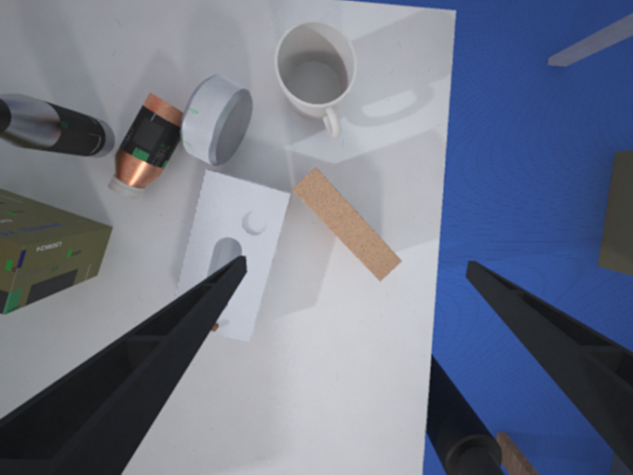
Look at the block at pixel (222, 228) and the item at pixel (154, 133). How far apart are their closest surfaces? Approximately 1.8 inches
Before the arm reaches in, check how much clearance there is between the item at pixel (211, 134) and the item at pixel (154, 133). Approximately 0.7 inches
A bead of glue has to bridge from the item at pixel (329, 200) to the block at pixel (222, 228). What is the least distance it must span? Approximately 0.2 inches
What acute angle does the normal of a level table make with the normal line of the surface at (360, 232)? Approximately 0°
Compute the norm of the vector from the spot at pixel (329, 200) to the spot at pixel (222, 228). Approximately 4.8 inches
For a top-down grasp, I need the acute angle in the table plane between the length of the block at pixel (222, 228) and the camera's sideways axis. Approximately 74°
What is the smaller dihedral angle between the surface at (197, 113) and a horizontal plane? Approximately 5°
